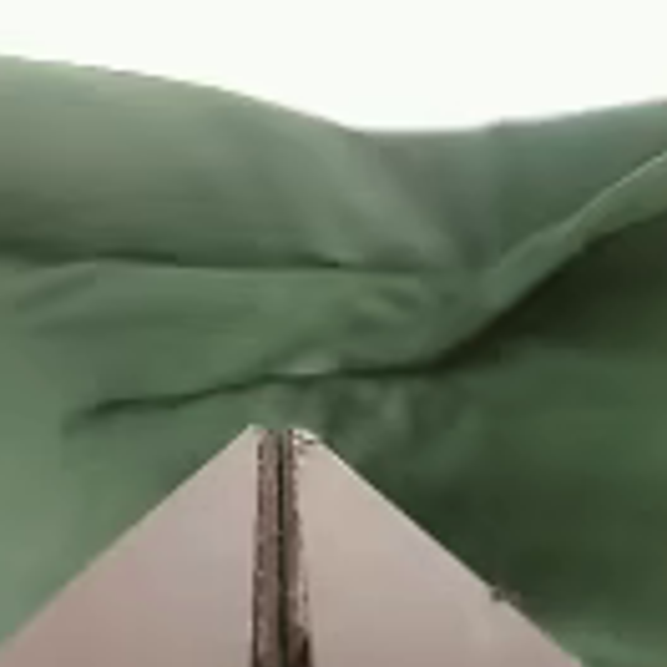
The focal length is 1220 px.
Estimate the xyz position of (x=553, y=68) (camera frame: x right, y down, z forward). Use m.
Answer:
(0.088, -0.107, 0.486)

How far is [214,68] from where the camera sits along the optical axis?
363mm

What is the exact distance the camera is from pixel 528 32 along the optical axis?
47.2 cm

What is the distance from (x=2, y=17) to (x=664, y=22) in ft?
1.095

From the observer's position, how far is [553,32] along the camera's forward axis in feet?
1.587

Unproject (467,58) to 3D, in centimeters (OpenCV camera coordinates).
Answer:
(5.0, -10.2, 44.9)

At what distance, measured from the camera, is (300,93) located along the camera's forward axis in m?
0.389

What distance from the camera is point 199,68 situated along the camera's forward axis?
35.9 cm

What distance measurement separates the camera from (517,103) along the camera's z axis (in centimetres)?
47.2

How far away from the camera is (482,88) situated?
18.00 inches

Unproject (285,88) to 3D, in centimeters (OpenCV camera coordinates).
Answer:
(-1.5, -7.8, 38.5)

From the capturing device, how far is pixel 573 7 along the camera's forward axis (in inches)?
19.35

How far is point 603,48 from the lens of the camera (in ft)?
1.674
